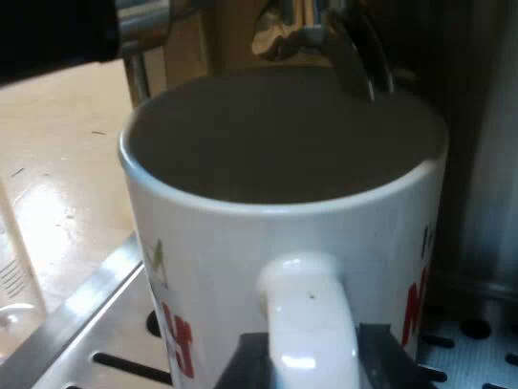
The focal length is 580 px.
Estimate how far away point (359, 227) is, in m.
0.124
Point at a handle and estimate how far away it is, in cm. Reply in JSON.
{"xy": [312, 339], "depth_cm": 10.0}
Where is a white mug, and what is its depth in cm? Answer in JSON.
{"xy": [288, 222], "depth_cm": 11.8}
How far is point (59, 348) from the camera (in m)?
0.216
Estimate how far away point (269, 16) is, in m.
0.153
